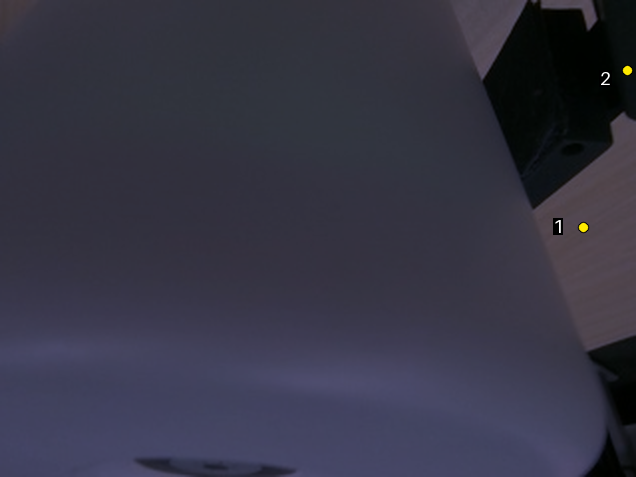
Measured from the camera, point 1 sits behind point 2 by 20.6 cm.
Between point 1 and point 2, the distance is 23.8 cm.
